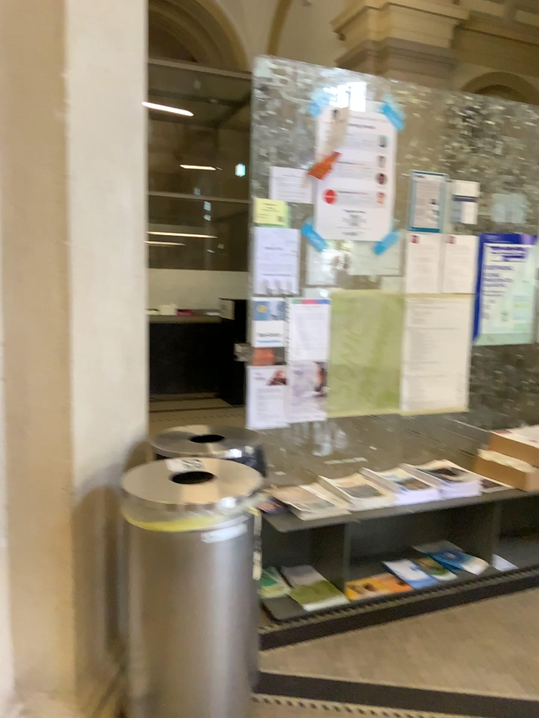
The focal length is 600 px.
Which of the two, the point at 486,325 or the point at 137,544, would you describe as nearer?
the point at 137,544

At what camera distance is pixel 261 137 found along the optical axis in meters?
2.63

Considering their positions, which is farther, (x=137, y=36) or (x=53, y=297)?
(x=137, y=36)

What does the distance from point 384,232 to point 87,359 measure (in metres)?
1.79

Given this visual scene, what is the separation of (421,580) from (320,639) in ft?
2.09

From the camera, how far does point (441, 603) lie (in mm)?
2684

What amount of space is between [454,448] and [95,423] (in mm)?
2257

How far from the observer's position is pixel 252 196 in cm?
266

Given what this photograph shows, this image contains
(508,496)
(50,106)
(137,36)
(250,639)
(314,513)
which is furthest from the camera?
(508,496)

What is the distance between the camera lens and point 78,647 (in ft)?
5.33

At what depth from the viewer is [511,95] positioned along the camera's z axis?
3.07m

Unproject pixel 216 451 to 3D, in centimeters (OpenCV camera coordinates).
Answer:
(-17, 29, 182)

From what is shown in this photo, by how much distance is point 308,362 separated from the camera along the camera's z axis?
9.33 ft

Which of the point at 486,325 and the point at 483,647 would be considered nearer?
the point at 483,647

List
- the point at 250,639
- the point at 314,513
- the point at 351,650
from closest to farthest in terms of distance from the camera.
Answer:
1. the point at 250,639
2. the point at 351,650
3. the point at 314,513

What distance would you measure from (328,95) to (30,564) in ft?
7.40

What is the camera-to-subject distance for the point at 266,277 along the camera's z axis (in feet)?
8.87

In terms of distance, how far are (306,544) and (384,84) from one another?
2250mm

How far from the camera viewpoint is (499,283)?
3225 mm

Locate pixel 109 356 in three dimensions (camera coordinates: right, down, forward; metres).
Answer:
(-0.47, 0.00, 1.75)

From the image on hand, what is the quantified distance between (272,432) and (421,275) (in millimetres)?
1098

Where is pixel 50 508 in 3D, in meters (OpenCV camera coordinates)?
(-0.58, 0.40, 1.57)

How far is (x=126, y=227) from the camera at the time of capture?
1854 mm
